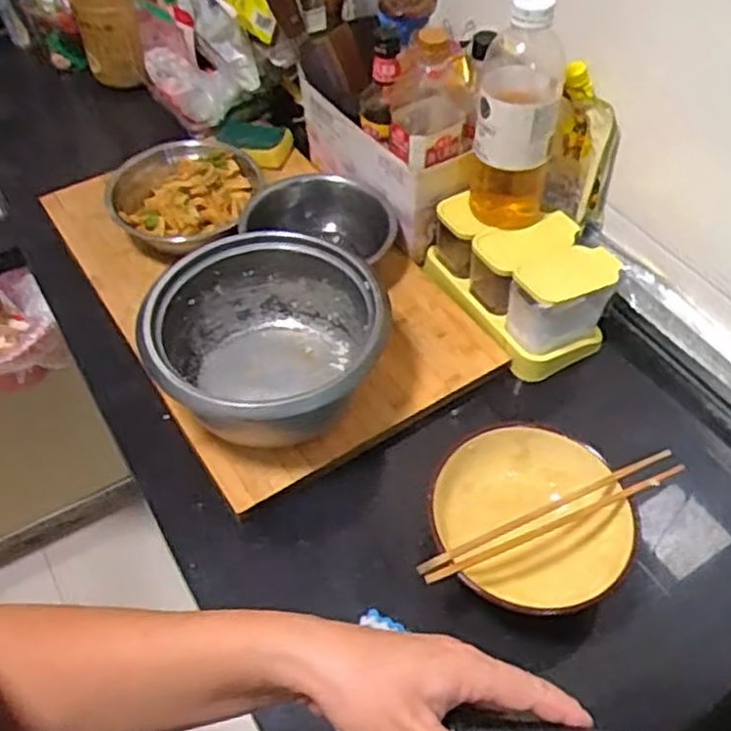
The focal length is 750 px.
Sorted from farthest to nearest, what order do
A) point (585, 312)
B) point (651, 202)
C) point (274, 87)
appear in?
point (274, 87) > point (651, 202) > point (585, 312)

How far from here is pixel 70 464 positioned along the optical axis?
137.7 centimetres

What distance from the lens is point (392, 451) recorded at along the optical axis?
762 millimetres

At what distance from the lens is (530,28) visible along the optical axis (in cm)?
68.1

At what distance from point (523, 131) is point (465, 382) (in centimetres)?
25.8

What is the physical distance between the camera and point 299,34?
87.8cm

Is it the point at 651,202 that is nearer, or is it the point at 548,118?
the point at 548,118

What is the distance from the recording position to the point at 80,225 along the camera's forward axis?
957 mm

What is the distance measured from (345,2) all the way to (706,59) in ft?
1.353

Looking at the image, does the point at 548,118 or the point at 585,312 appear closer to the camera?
the point at 548,118

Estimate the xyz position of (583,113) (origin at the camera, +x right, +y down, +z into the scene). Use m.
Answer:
(0.228, -0.264, 0.788)

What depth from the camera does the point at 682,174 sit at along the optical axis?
84.8 centimetres

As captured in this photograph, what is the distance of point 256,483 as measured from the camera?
71.2 cm

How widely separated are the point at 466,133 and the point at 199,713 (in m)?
0.640

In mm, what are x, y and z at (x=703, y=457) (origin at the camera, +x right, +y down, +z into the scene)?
(352, 95, 785)

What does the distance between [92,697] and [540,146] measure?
2.017 ft

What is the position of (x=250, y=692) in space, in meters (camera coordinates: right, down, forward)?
(-0.058, 0.164, 0.379)

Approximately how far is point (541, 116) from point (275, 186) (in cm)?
32.9

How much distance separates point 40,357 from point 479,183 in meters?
0.587

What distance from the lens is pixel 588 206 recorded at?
0.824 m

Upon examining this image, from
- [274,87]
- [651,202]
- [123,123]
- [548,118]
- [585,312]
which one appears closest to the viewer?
[548,118]

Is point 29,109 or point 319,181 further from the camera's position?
point 29,109

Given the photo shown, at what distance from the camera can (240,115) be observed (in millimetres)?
1024
